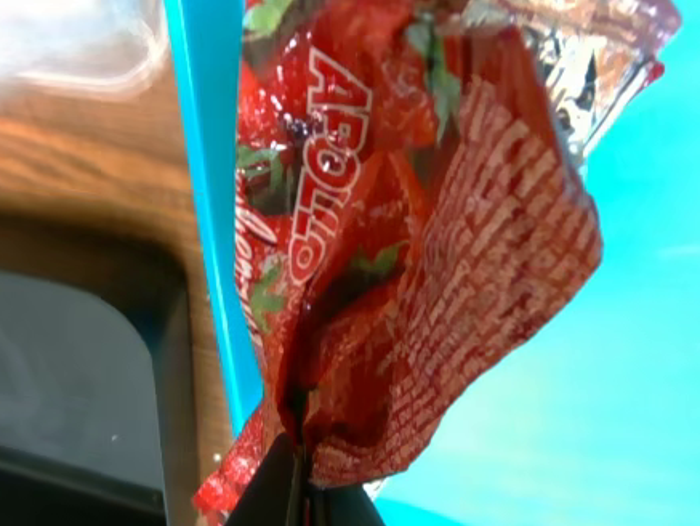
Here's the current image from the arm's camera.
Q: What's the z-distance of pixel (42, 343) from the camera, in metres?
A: I'd estimate 0.221 metres.
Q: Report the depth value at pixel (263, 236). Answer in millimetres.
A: It's roughly 86 millimetres from the lens.
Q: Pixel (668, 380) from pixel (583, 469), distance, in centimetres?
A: I'd say 4.9 centimetres.
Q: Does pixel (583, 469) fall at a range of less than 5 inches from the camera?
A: no
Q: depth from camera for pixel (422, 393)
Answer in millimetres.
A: 81 millimetres from the camera.
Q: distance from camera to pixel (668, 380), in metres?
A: About 0.171 metres.
